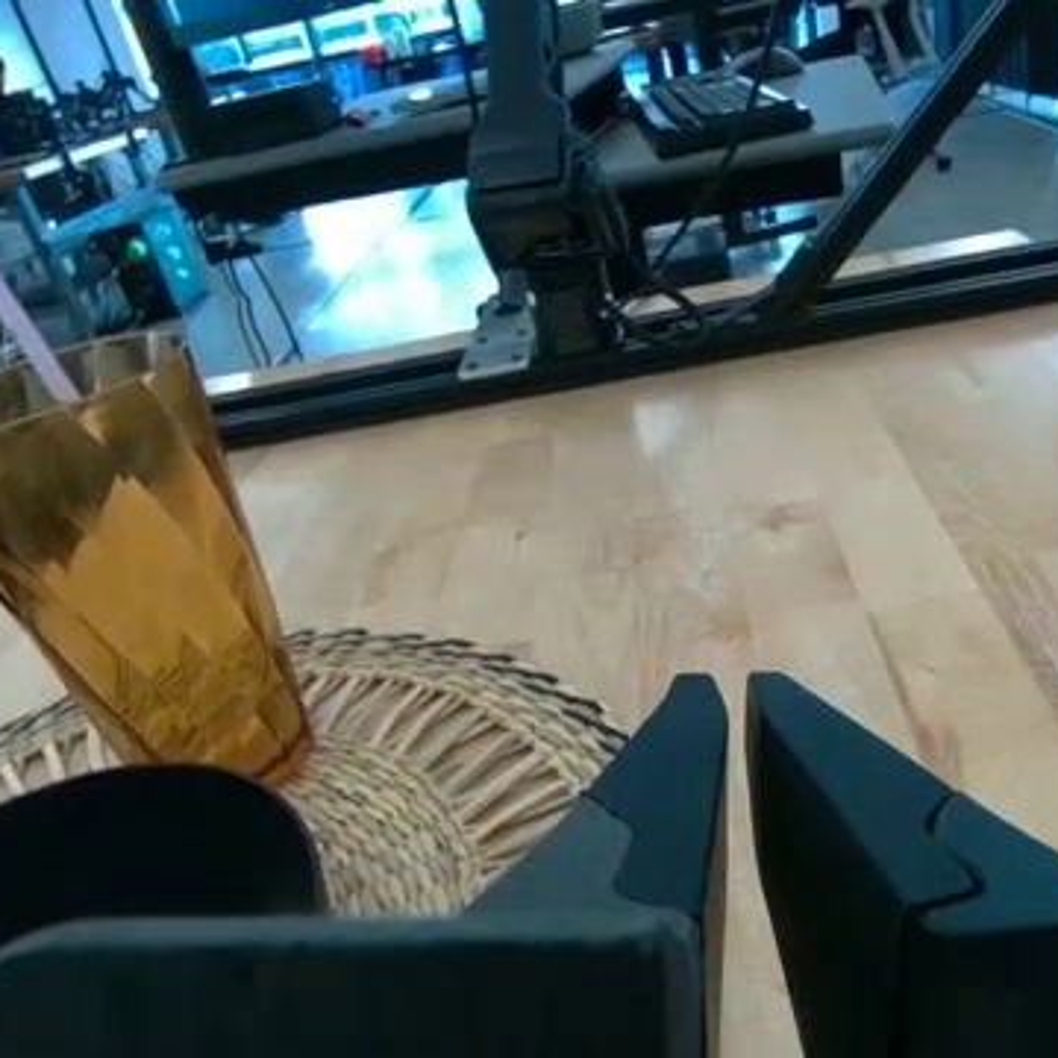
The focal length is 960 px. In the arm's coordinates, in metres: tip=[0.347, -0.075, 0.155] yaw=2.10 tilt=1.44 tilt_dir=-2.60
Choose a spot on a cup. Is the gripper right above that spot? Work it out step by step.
Cup: pixel (133, 559)
Spot straight below the gripper: below the picture
Error right in the picture ≈ -0.175 m
Error up in the picture ≈ 0.170 m
Picture right, in the arm's axes = (cos(yaw), sin(yaw)) = (cos(2.10), sin(2.10)) = (-0.505, 0.863)
Picture up, in the arm's axes = (-sin(yaw), cos(yaw)) = (-0.863, -0.505)
Move = error right × picture right + error up × picture up = -0.175 × (-0.505, 0.863) + 0.170 × (-0.863, -0.505) = (-0.058, -0.237) m
Target = tip + move = (0.347, -0.075) + (-0.058, -0.237) = (0.289, -0.312) m
Distance to move = √((-0.058)² + (-0.237)²) = 0.244 m
Lined up (within 0.02 m)? 0.244 ≥ 0.02, so no
